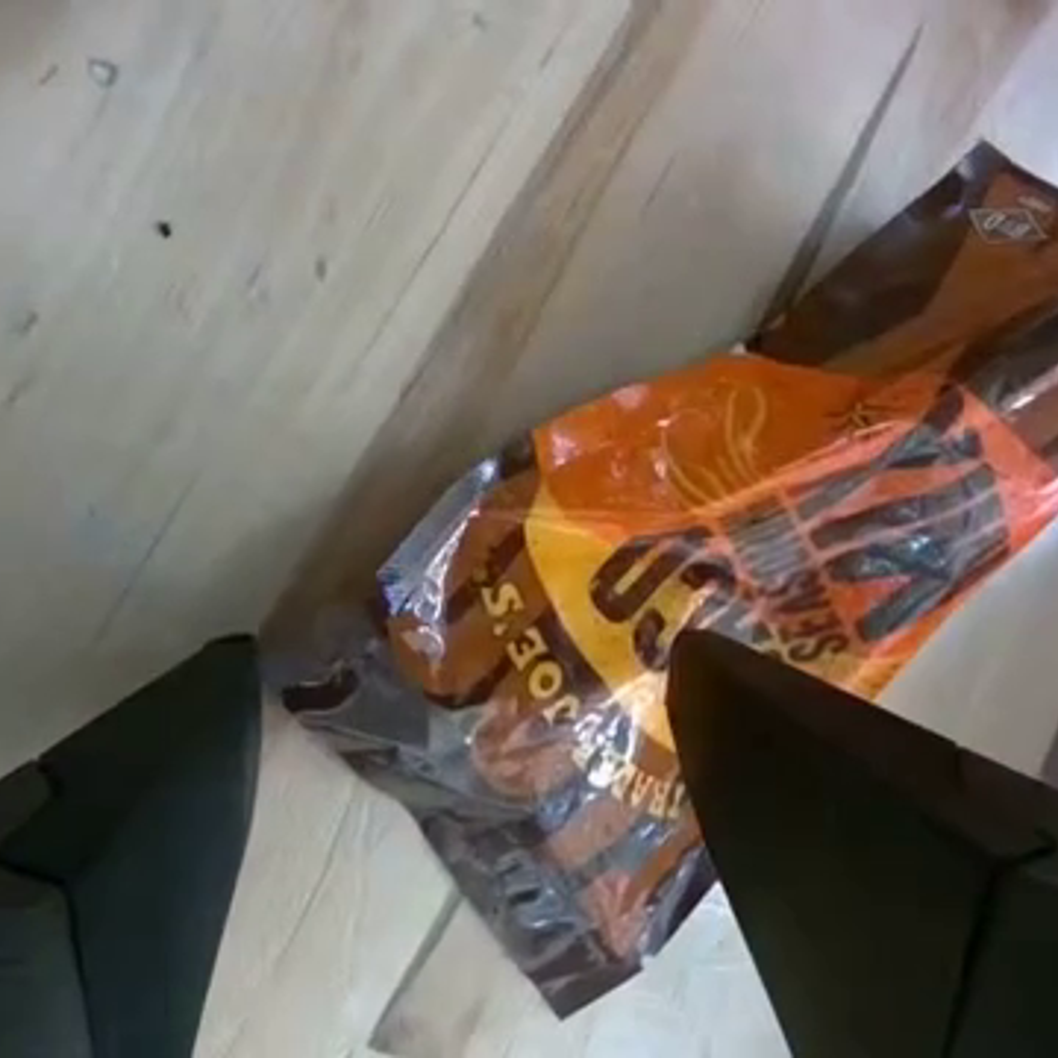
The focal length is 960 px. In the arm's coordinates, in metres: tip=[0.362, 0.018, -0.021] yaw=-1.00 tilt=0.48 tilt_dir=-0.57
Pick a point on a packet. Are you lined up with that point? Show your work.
Packet: at (783, 630)
Where the gripper would land: (486, 690)
Error right in the picture ≈ 0.030 m
Error up in the picture ≈ 0.007 m
Picture right, in the arm's axes = (cos(yaw), sin(yaw)) = (cos(-1.00), sin(-1.00)) = (0.540, -0.841)
Picture up, in the arm's axes = (-sin(yaw), cos(yaw)) = (0.841, 0.540)
Move = error right × picture right + error up × picture up = 0.030 × (0.540, -0.841) + 0.007 × (0.841, 0.540) = (0.022, -0.021) m
Target = tip + move = (0.362, 0.018) + (0.022, -0.021) = (0.384, -0.003) m
Distance to move = √(0.022² + (-0.021)²) = 0.030 m
Lined up (within 0.02 m)? 0.030 ≥ 0.02, so no
